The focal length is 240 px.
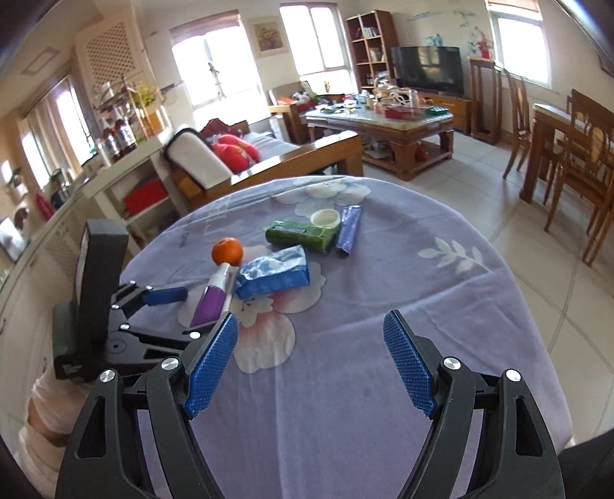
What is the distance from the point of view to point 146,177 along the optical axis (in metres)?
1.04

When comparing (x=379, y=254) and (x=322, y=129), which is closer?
(x=379, y=254)

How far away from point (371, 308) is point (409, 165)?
67.36 inches

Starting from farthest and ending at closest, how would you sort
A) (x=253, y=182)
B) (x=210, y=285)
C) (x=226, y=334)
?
(x=253, y=182)
(x=210, y=285)
(x=226, y=334)

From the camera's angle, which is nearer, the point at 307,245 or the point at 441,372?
the point at 441,372

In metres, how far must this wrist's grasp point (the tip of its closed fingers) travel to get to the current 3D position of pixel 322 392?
0.07

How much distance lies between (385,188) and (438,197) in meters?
1.38

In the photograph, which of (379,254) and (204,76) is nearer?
(379,254)

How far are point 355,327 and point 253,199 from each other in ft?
0.94

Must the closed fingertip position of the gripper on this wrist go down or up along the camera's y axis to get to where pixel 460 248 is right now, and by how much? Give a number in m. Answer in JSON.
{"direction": "up", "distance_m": 0.047}

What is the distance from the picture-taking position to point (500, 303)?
6.06 inches

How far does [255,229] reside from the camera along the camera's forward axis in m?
0.33

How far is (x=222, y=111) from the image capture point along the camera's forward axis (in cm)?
267.8

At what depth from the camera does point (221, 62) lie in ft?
7.34

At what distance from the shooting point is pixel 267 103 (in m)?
2.86

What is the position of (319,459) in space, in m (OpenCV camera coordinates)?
(0.008, 0.136, 0.118)

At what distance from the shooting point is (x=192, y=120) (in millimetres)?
2498

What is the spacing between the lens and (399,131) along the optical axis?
1.39 m

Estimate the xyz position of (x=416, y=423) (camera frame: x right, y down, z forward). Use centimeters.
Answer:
(7.3, 11.1, 11.9)

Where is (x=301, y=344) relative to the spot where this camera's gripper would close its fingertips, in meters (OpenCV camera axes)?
(-0.007, 0.034, 0.057)

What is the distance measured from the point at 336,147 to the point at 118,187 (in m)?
1.19

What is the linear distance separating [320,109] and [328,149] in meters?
1.58

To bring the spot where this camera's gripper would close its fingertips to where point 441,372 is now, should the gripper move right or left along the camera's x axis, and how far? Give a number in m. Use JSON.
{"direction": "right", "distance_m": 0.046}

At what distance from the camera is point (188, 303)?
25.5cm

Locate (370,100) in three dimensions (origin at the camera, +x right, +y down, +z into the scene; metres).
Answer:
(0.603, -1.520, 1.864)

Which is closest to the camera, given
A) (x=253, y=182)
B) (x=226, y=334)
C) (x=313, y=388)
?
(x=226, y=334)

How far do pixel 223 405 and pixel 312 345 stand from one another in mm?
92
